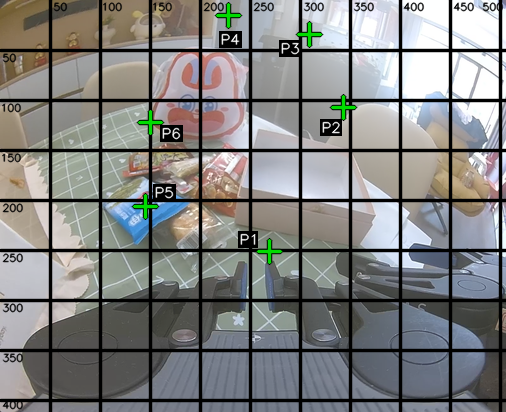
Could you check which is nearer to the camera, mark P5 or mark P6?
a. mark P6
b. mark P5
b
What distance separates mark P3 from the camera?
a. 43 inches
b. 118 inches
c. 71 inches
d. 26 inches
c
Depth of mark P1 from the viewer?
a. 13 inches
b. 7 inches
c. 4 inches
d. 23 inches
a
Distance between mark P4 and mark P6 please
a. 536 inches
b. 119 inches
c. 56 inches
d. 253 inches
b
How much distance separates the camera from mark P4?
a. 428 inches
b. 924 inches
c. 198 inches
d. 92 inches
d
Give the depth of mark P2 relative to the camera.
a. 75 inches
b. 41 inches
a
